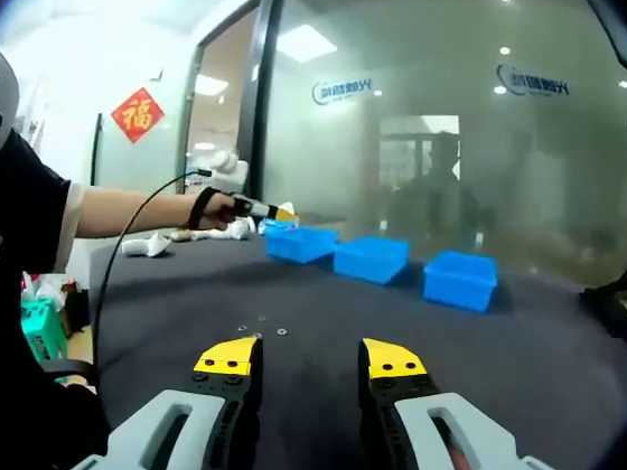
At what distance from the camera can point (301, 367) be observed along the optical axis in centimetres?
19.1

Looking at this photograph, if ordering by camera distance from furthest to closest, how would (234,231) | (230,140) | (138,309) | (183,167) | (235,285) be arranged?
(183,167)
(230,140)
(234,231)
(235,285)
(138,309)

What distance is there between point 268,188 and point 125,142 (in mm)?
1266

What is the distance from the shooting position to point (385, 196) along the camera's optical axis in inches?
26.52

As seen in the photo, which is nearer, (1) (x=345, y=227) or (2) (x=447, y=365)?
(2) (x=447, y=365)

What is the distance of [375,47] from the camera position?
23.42 inches

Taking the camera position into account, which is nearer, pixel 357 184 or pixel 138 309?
pixel 138 309

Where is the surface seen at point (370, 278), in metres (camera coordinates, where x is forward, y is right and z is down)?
(0.416, 0.102, 0.078)

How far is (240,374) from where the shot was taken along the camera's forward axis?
0.071 meters

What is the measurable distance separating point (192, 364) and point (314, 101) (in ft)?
2.881

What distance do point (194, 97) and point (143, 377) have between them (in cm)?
203.4

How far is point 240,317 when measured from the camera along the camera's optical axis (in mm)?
273

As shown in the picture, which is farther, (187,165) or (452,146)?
(187,165)

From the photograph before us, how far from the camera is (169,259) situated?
0.475 m

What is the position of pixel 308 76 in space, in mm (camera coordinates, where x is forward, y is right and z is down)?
(783, -19, -623)

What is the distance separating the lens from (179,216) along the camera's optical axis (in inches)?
14.23

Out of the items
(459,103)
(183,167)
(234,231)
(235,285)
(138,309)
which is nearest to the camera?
(138,309)

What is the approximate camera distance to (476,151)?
485mm

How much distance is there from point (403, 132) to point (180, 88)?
1775 millimetres

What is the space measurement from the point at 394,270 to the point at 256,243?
0.425 meters

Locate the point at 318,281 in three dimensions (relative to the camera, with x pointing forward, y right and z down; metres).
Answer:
(0.419, 0.009, 0.083)

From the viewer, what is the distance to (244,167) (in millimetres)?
422

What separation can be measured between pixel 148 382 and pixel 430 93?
2.664ft
